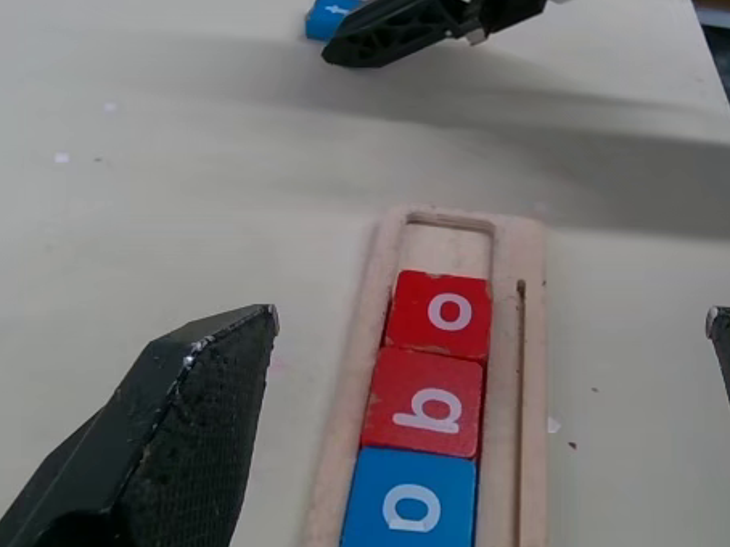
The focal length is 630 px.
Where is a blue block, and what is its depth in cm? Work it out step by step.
Pixel: (409, 523)
Opposite edges: (349, 504), (473, 521)
Size in pixels = √((473 − 349)² + (521 − 504)²) = 125 px
Actual size ≈ 2.9 cm
Distance from the camera = focal length × actual size ÷ size in pixels = 630 × 2.9 ÷ 125 = 14.6 cm
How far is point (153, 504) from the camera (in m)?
0.061
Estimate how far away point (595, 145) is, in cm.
25.9
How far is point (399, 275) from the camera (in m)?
0.187
